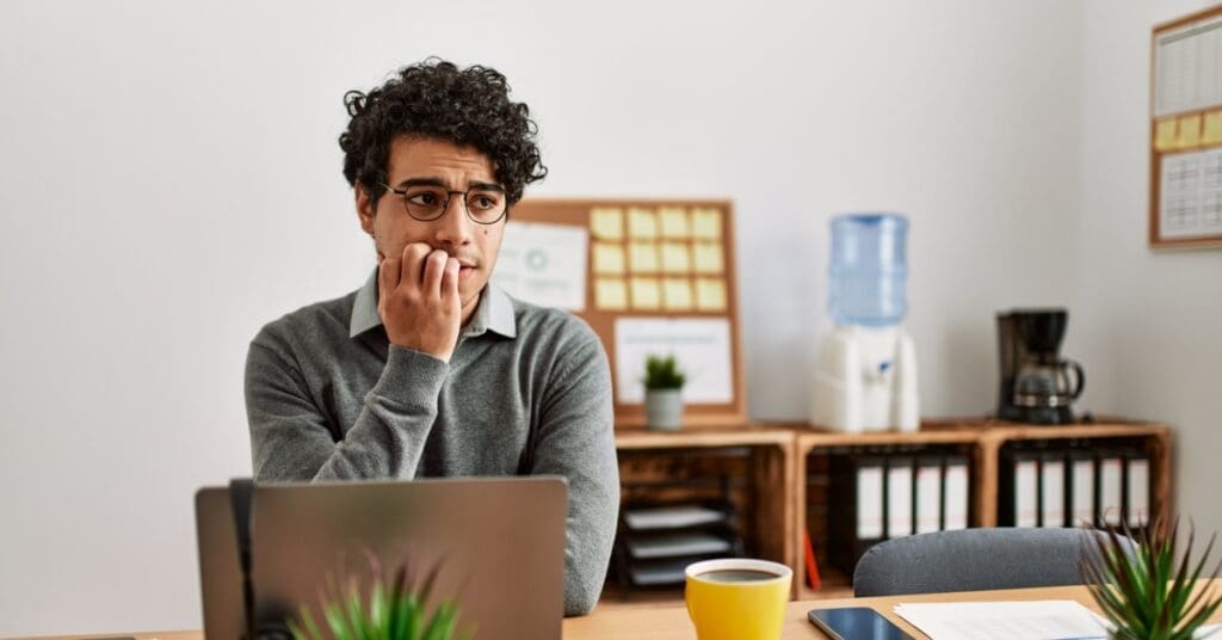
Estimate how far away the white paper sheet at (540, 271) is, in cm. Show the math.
Opposite edges: (493, 268), (587, 268)
True size ≈ 23.4 cm
Size in the image = 587 − 493 = 94 px
Focal length ≈ 1090 px
Depth = focal length × true size ÷ size in the image = 1090 × 23.4 ÷ 94 = 271.3 cm
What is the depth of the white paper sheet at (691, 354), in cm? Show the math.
Opposite edges: (615, 361), (732, 361)
True size ≈ 29.9 cm
Size in the image = 732 − 615 = 117 px
Depth = focal length × true size ÷ size in the image = 1090 × 29.9 ÷ 117 = 278.6 cm
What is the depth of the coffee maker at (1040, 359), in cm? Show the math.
Opposite edges: (1040, 307), (1040, 424)
True size ≈ 29.6 cm
Size in the image = 424 − 307 = 117 px
Depth = focal length × true size ÷ size in the image = 1090 × 29.6 ÷ 117 = 275.8 cm
